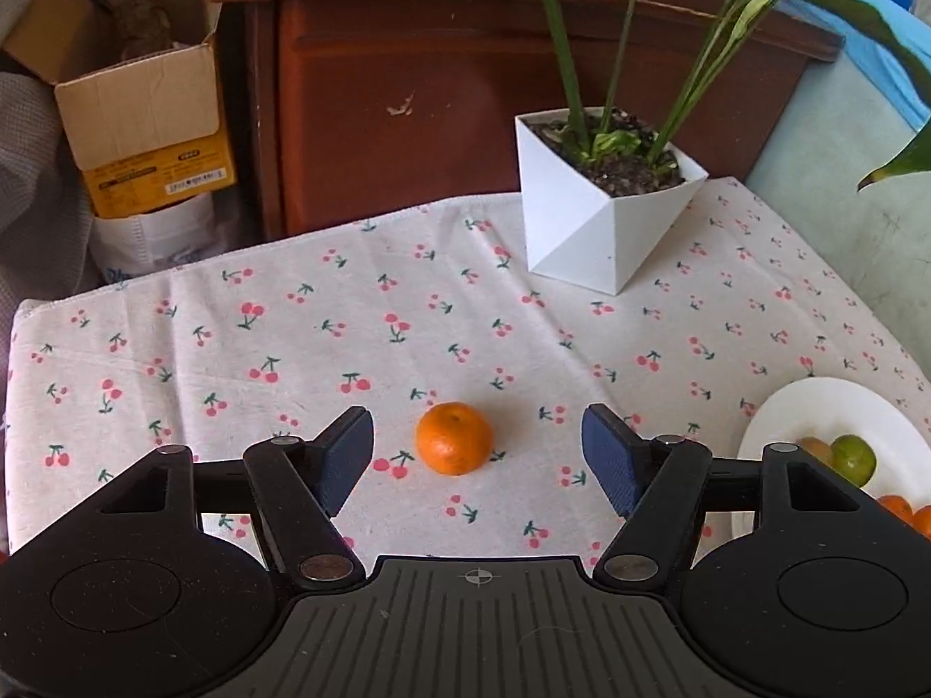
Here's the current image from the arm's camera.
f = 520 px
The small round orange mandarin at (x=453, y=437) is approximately 1.3 in in width.
